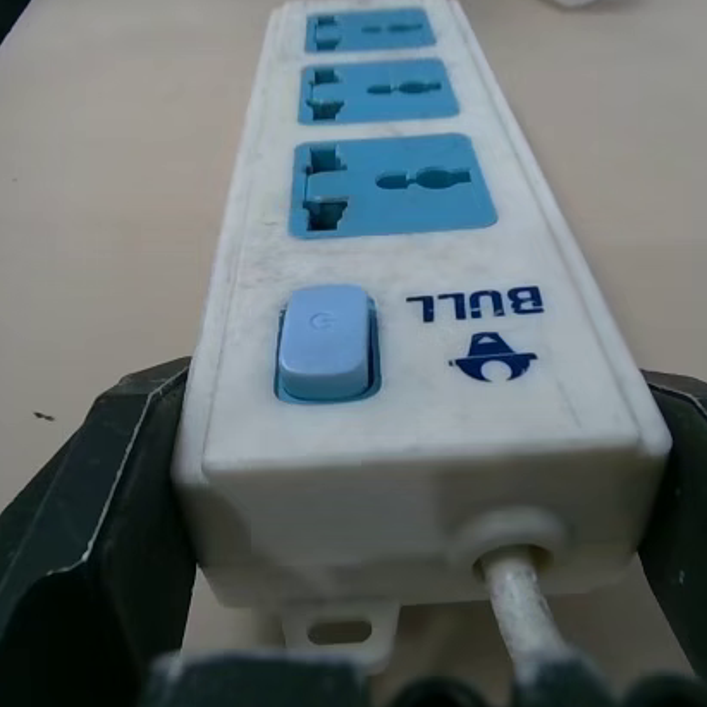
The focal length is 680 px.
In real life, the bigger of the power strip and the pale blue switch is the power strip.
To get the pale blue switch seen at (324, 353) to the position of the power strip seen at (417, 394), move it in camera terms 1.1 centimetres right, 0.5 centimetres down and 0.1 centimetres back.
